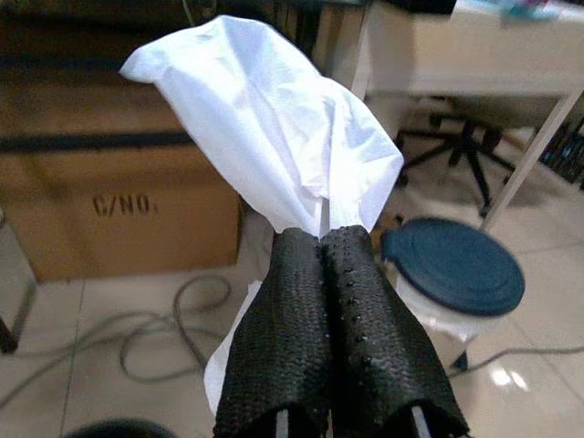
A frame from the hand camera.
Looking at this photo, what's the depth of the spot at pixel x=357, y=217? Use millimetres. Number only.
Answer: 108
Which one is deeper in the image, the spot at pixel x=239, y=60 or the spot at pixel x=189, y=354?
Answer: spot at pixel x=189, y=354
depth of the spot at pixel x=81, y=401
Use millimetres. Number only.
Answer: 717
Guess how far the spot at pixel x=275, y=68 is from the lens. Use millimetres. Number only.
Answer: 112
distance from the spot at pixel x=81, y=401 to the spot at pixel x=275, y=68? Use millimetres. Number only.
Answer: 838
Depth-wise, the spot at pixel x=251, y=29 or the spot at pixel x=478, y=404: which comes first?
Answer: spot at pixel x=251, y=29
